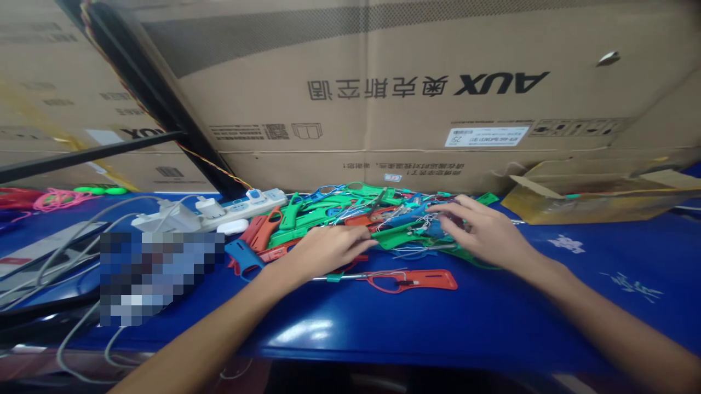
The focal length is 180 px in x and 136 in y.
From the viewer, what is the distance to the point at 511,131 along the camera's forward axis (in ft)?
1.139

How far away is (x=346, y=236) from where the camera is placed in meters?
0.246

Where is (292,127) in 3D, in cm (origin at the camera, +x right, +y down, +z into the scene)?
(-13.1, -19.0, 36.2)

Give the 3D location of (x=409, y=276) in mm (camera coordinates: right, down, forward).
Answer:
(86, 169, 284)

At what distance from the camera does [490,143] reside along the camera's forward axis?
0.367 metres

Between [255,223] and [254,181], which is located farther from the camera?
[254,181]

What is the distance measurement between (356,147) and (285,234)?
290 mm

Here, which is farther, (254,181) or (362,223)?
(254,181)

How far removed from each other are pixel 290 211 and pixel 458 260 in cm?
35.9

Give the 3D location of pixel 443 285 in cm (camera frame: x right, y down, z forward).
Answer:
(13.3, 17.7, 26.6)

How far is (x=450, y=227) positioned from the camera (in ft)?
0.808

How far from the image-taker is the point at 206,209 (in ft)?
1.230

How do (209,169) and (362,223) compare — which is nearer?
(362,223)

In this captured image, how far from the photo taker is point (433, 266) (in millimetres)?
299

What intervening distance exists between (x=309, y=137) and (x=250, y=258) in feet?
1.083

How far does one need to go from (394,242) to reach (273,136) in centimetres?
38.4

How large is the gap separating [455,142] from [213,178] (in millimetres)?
589

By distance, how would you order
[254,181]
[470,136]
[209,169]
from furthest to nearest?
[254,181] > [209,169] > [470,136]

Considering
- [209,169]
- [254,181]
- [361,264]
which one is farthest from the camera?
[254,181]

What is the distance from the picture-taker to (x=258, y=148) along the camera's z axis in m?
0.409

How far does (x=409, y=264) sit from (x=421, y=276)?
0.028 m

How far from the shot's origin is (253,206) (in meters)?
0.425

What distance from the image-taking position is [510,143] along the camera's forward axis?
0.365m
